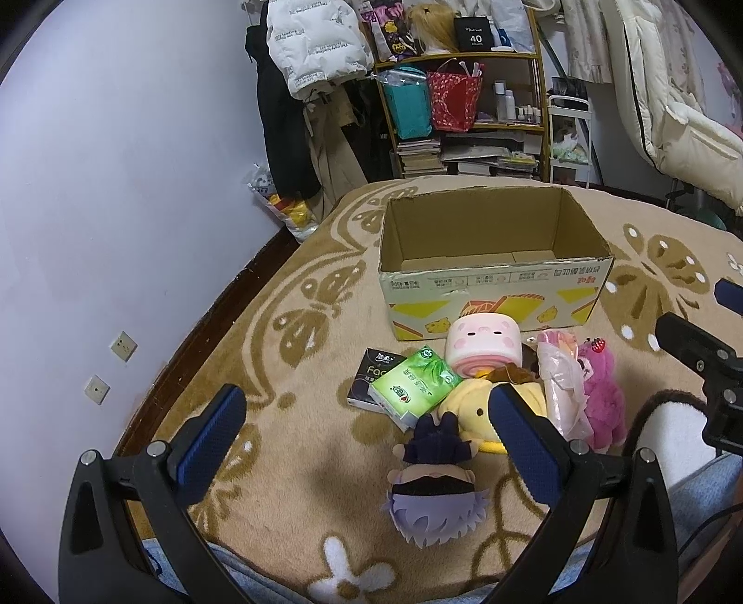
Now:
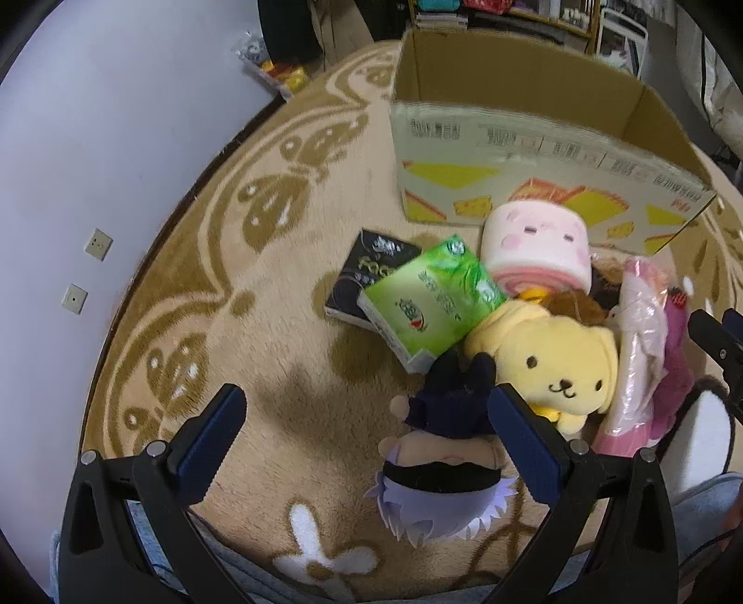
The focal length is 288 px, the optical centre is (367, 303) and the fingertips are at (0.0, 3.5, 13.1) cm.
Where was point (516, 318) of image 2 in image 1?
[468, 389]
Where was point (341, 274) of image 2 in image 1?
[356, 378]
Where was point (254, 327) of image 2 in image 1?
[297, 416]
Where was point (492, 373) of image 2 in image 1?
[455, 422]
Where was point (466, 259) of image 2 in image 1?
[433, 359]
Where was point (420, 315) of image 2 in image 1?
[406, 393]
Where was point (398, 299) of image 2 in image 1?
[391, 386]
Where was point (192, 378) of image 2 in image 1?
[246, 451]
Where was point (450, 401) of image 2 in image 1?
[431, 439]
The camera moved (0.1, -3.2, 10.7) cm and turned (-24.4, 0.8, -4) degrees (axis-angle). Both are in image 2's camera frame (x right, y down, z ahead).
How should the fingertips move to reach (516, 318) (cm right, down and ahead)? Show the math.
Match in image 1: (468, 389)
Lens distortion: too large to triangulate
Depth ≈ 14.9 cm
Right of the camera ≈ 8.6 cm
Down from the camera ≈ 0.9 cm
From the fingertips = (right, down, depth) - fingertips = (8.6, 0.9, 14.9) - (0.0, 3.5, 13.1) = (8.6, -2.6, 1.8) cm
Is that point where the fingertips would close? no
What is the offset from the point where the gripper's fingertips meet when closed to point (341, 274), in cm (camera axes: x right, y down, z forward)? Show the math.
Match in image 1: (356, 378)
Lens distortion: too large to triangulate
Depth ≈ 19.0 cm
Right of the camera = (x - centre x) · depth / focal length = (341 - 367) · 19.0 / 288 = -1.7 cm
Down from the camera = (y - centre y) · depth / focal length = (274 - 303) · 19.0 / 288 = -1.9 cm
From the fingertips = (right, down, depth) - fingertips = (-1.7, -1.9, 19.0) - (0.0, 3.5, 13.1) = (-1.7, -5.4, 5.9) cm
Is that point where the fingertips would close? no
